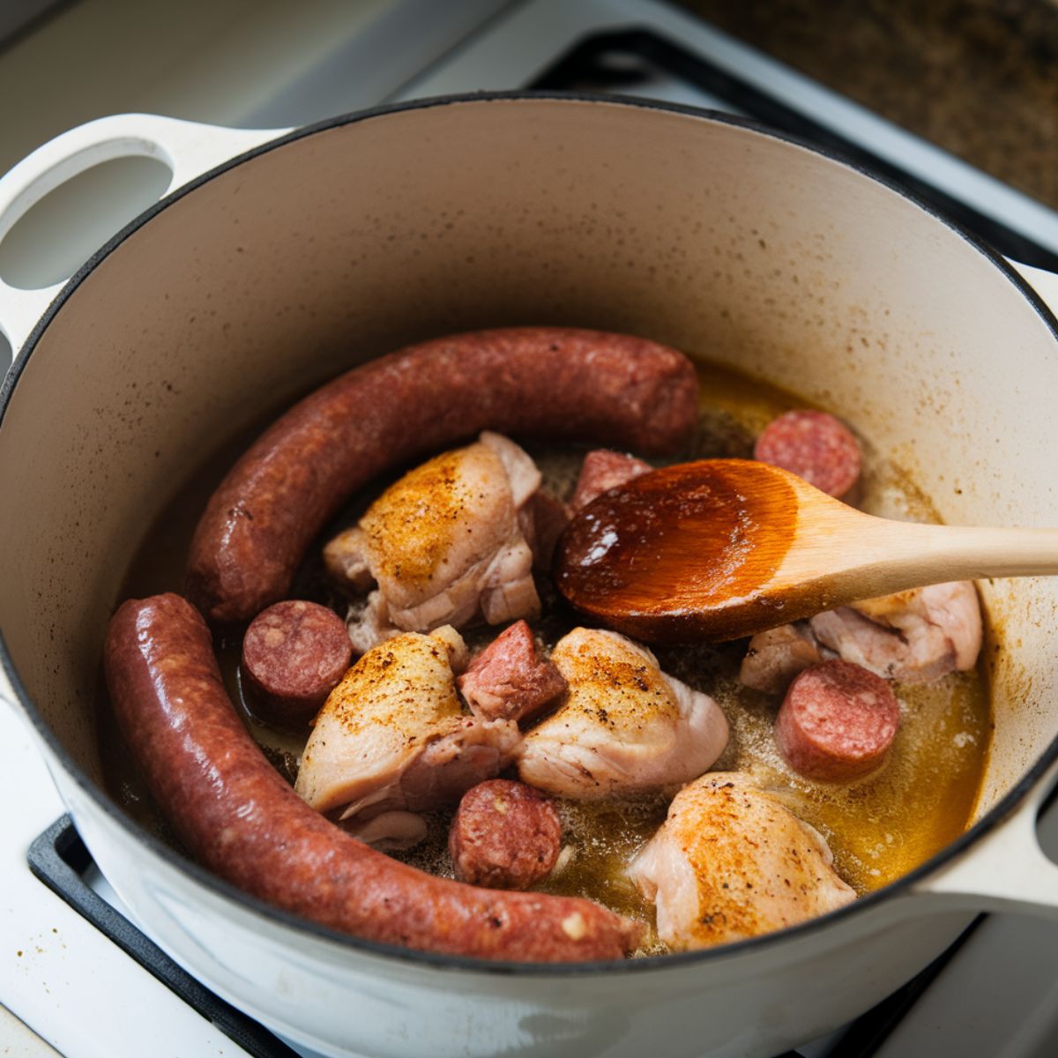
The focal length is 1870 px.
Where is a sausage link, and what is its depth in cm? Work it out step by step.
Position in the image: (298, 836)
Edge pixels: (104, 662), (620, 954)
Span in pixels = √((620 - 104)² + (954 - 662)²) = 593 px
Actual span ≈ 14.5 cm
Distance = focal length × actual span / span in pixels = 1870 × 14.5 / 593 = 45.7 cm
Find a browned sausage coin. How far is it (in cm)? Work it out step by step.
Position in the image: (837, 721)
Edge pixels: (787, 760), (888, 683)
Span in pixels = √((888 - 787)² + (760 - 683)²) = 127 px
Actual span ≈ 3.5 cm
Distance = focal length × actual span / span in pixels = 1870 × 3.5 / 127 = 51.5 cm
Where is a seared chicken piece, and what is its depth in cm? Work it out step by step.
Position in the image: (734, 867)
Edge pixels: (633, 862), (853, 890)
Span in pixels = √((853 - 633)² + (890 - 862)²) = 222 px
Actual span ≈ 5.7 cm
Distance = focal length × actual span / span in pixels = 1870 × 5.7 / 222 = 48.0 cm
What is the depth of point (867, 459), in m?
0.604
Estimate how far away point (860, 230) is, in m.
0.562
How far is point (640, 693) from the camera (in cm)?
50.8
